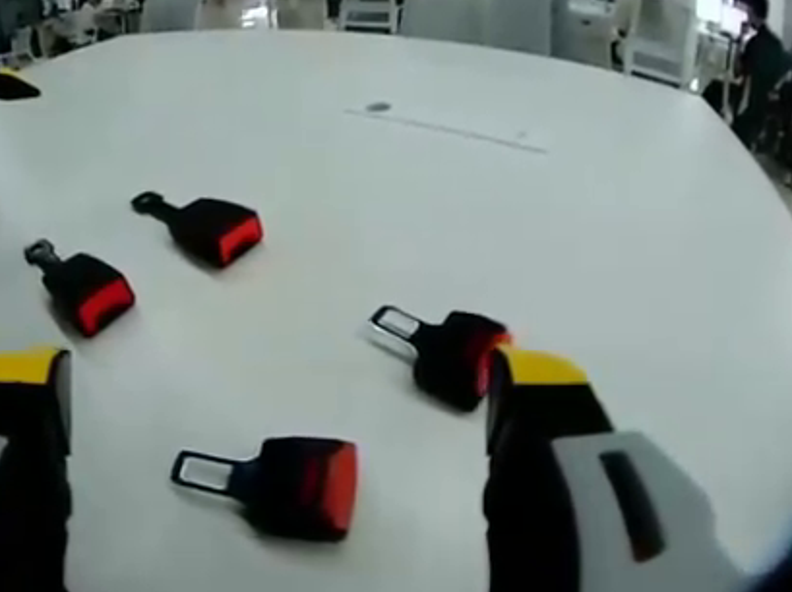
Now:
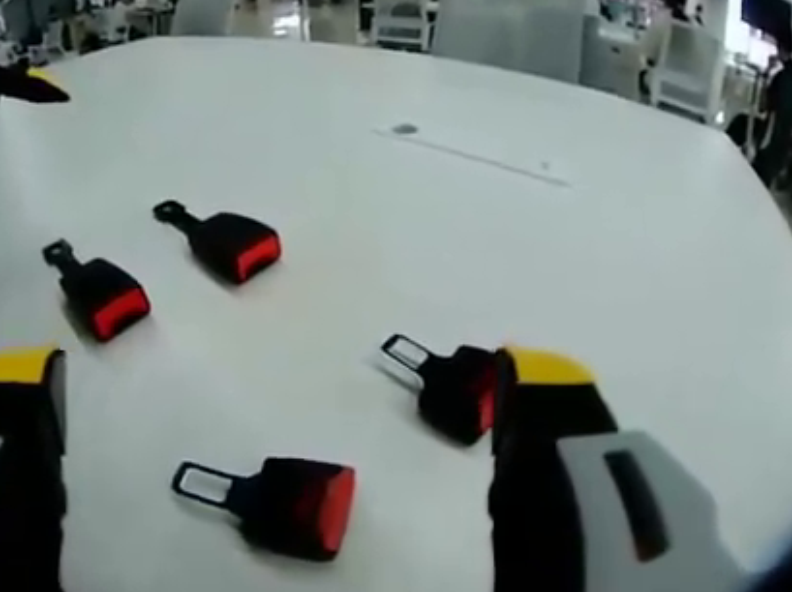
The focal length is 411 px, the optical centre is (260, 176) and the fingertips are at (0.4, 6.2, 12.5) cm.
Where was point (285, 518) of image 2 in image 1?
[290, 501]
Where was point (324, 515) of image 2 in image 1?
[328, 495]
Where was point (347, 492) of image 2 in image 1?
[350, 469]
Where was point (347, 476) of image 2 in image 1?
[349, 453]
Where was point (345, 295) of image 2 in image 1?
[329, 271]
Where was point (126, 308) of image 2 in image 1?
[111, 301]
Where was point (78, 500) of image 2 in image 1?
[82, 499]
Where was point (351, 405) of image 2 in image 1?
[345, 379]
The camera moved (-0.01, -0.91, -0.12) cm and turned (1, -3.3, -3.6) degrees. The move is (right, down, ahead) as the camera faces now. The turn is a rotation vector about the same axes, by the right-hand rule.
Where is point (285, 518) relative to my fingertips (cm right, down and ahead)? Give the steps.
Match in image 1: (290, 501)
Lens distortion: too large to triangulate
Depth by eye ≈ 13.3 cm
Right of the camera ≈ 1.1 cm
Down from the camera ≈ 15.0 cm
Offset = (right, down, depth) - fingertips = (1.1, 15.0, 13.3) - (0.4, 6.2, 12.5) = (0.7, 8.8, 0.8) cm
If I closed now, would that point be between the fingertips? no
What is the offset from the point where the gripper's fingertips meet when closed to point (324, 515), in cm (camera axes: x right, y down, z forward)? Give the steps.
Match in image 1: (328, 495)
Lens distortion: too large to triangulate
Depth by eye ≈ 13.2 cm
Right of the camera ≈ 2.8 cm
Down from the camera ≈ 14.8 cm
Offset = (right, down, depth) - fingertips = (2.8, 14.8, 13.2) - (0.4, 6.2, 12.5) = (2.4, 8.6, 0.7) cm
If I closed now, would that point be between the fingertips? no
